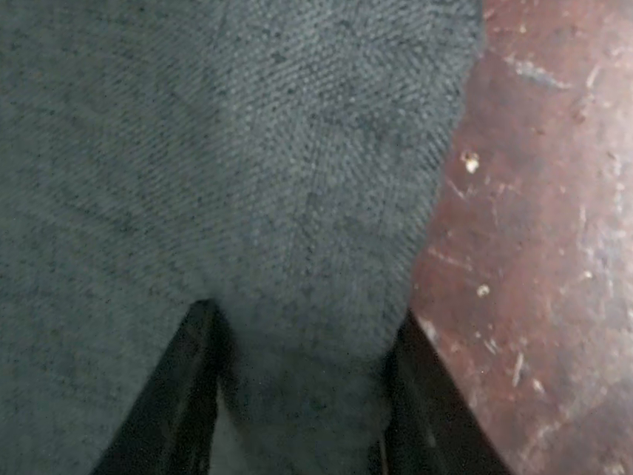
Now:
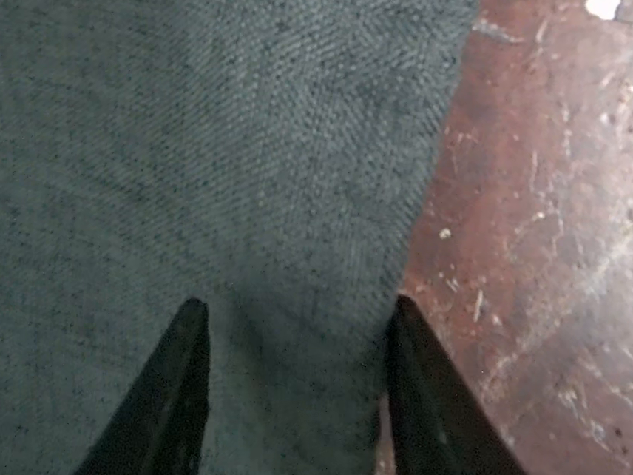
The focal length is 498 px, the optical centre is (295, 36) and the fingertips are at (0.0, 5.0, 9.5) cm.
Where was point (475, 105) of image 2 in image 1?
[518, 154]
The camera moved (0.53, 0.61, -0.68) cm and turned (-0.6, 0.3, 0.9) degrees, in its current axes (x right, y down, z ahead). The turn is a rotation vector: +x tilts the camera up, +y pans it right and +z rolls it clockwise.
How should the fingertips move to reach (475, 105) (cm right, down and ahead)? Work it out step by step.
In image 1: (518, 154)
Lens distortion: small
Without the rotation = (518, 154) rotated by (0.6, -0.3, -0.9) degrees = (516, 145)
Shift in x = 516 - 475 = 41 px
Pixels from centre = 516 - 295 = 221 px
Depth = (focal length × move right - pixels from centre × move ahead) / shift = (498 × 0.53 - 221 × (-0.68)) / 41 = (263.94 - (-150.28)) / 41 = 414.22 / 41 = 10.1 cm
Right of the camera = (x - centre x) × depth / focal length = (475 - 295) × 10.1 / 498 = 3.7 cm
Down from the camera = (y - centre y) × depth / focal length = (105 - 36) × 10.1 / 498 = 1.4 cm
From the fingertips = (right, down, depth) - fingertips = (3.7, 1.4, 10.1) - (0.0, 5.0, 9.5) = (3.7, -3.6, 0.6) cm
Between the fingers? no
